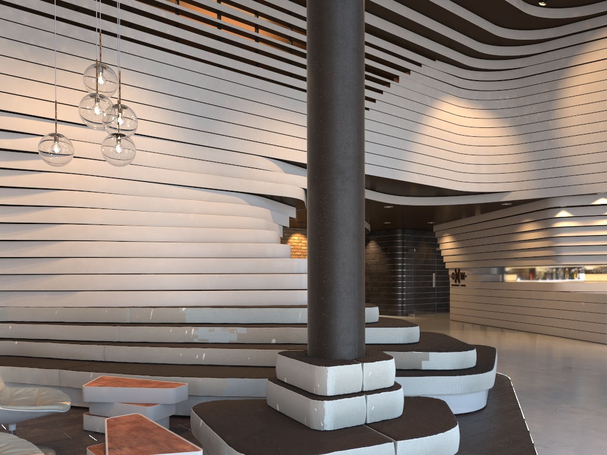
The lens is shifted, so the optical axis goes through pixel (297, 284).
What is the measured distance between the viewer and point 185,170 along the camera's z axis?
644cm

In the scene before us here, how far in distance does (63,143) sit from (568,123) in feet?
31.3

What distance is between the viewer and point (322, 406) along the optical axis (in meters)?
2.93

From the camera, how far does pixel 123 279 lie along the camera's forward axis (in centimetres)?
566

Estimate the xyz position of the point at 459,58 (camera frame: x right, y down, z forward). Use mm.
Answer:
(3026, -4210, 9746)

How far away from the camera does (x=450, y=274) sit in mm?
14526

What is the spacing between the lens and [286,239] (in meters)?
13.8

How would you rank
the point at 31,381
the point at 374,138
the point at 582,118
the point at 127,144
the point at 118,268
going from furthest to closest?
the point at 582,118, the point at 374,138, the point at 118,268, the point at 31,381, the point at 127,144

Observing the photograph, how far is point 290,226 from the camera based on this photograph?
13.4m

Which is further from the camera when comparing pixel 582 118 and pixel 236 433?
pixel 582 118

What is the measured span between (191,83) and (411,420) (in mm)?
5101

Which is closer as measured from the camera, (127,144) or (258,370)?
(127,144)

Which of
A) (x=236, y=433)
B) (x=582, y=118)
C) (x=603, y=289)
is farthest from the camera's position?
(x=603, y=289)

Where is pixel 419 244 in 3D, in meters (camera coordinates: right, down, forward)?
(3.71, -1.18, 15.84)

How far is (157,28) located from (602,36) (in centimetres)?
772

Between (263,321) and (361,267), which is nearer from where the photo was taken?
(361,267)

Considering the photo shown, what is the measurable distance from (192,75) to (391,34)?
3895mm

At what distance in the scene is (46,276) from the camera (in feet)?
18.5

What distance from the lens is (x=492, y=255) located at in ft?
40.8

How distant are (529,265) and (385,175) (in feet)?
14.7

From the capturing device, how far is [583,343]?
9.39 m

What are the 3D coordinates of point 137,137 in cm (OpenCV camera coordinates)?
(-186, -170, 606)

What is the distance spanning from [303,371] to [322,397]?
21 cm
